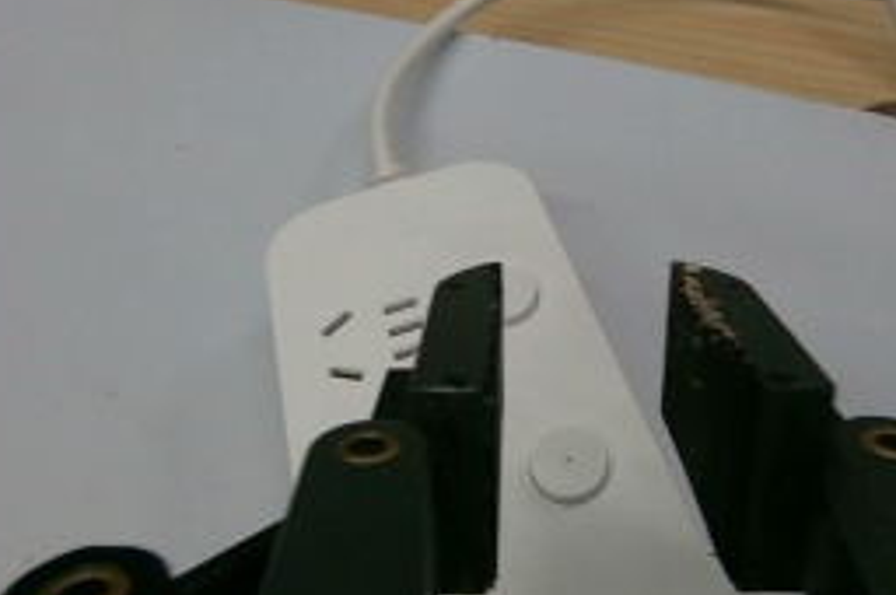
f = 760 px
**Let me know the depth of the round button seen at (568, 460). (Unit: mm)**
138 millimeters

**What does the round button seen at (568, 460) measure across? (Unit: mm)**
14 millimeters

